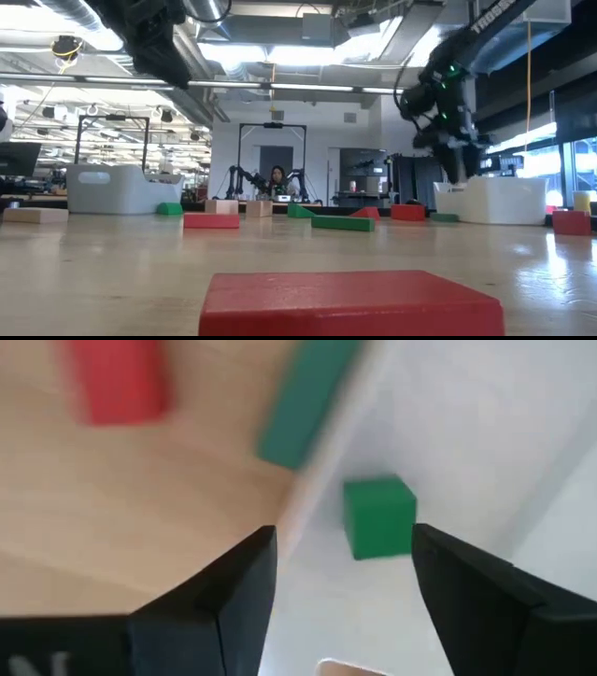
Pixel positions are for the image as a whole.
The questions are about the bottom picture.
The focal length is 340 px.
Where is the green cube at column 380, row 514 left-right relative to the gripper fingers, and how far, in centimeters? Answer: right 2.3 centimeters
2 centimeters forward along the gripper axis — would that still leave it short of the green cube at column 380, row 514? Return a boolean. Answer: true
